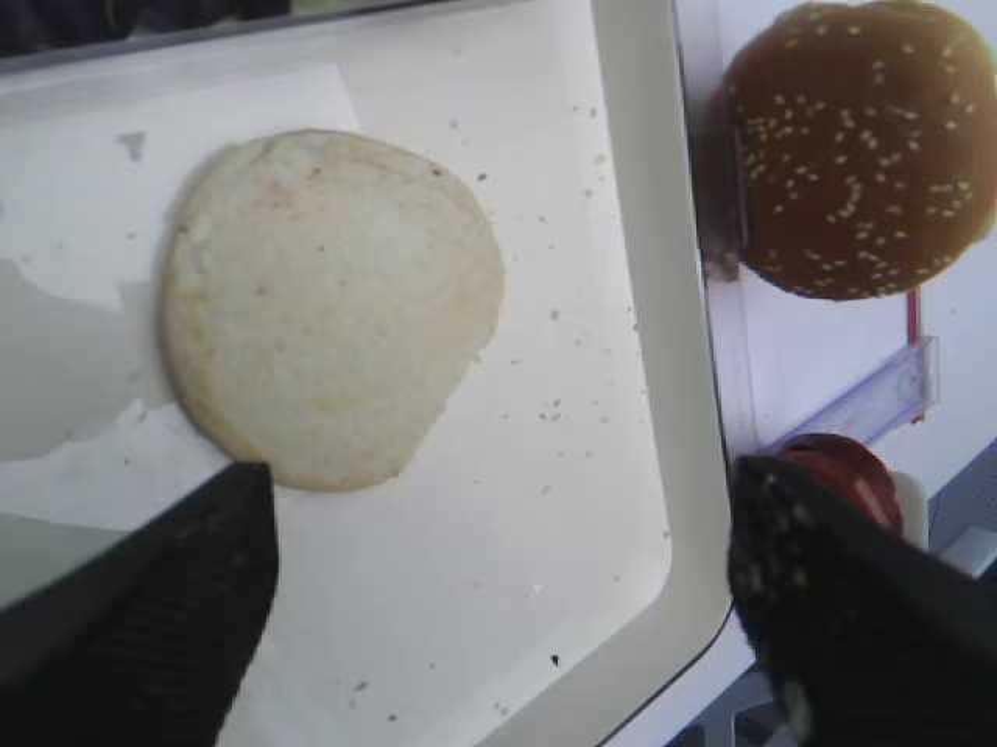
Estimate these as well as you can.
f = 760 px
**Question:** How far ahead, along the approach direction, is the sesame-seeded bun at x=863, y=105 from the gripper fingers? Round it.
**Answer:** Approx. 4 inches.

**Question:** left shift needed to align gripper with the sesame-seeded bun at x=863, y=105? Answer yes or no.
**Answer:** No.

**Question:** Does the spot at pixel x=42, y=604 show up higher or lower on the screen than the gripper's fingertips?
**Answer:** Lower.

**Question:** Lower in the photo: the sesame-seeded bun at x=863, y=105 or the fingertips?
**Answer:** The fingertips.

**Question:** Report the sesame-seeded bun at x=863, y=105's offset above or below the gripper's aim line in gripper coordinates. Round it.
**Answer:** Up 2 inches.

